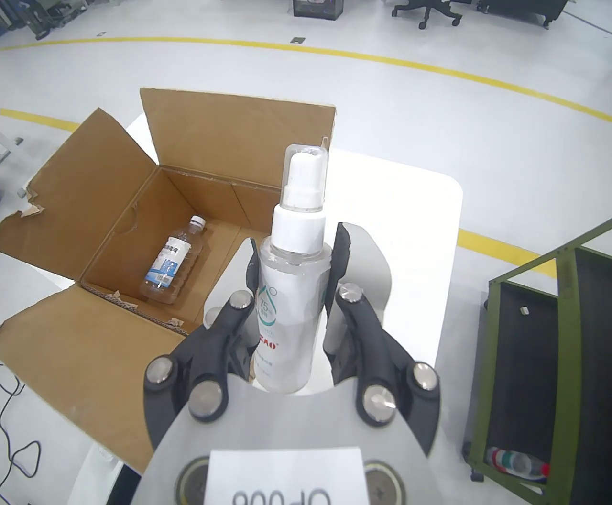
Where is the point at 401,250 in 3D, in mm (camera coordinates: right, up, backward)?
(214, -10, -459)

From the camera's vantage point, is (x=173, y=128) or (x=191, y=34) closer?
(x=173, y=128)

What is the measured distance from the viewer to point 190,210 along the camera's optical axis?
1.611 ft

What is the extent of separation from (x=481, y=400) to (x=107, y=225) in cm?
116.5

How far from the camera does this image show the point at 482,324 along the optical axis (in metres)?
0.95

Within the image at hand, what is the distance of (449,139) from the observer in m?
1.39

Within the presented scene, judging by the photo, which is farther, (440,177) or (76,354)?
(440,177)

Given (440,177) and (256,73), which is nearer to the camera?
(440,177)

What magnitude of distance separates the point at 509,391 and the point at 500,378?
0.166ft

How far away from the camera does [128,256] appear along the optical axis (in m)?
0.39

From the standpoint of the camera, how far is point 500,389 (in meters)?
0.74

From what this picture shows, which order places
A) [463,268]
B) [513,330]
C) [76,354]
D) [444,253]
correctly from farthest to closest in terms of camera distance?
1. [463,268]
2. [513,330]
3. [444,253]
4. [76,354]

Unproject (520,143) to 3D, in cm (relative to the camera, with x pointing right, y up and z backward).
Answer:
(146.1, 66.9, -134.7)

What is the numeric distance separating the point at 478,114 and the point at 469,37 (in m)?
1.17

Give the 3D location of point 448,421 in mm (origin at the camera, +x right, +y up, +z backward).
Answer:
(588, -676, -823)

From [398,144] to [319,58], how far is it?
3.703 ft

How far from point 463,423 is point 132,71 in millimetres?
3355

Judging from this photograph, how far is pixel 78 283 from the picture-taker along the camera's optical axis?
0.32 metres

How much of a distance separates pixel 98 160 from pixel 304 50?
7.398ft

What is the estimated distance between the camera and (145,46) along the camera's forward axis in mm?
2176

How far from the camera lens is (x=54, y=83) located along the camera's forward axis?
2072 mm

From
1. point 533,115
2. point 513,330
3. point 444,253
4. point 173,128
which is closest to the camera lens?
point 173,128

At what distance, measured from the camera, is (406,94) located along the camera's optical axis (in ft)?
5.20
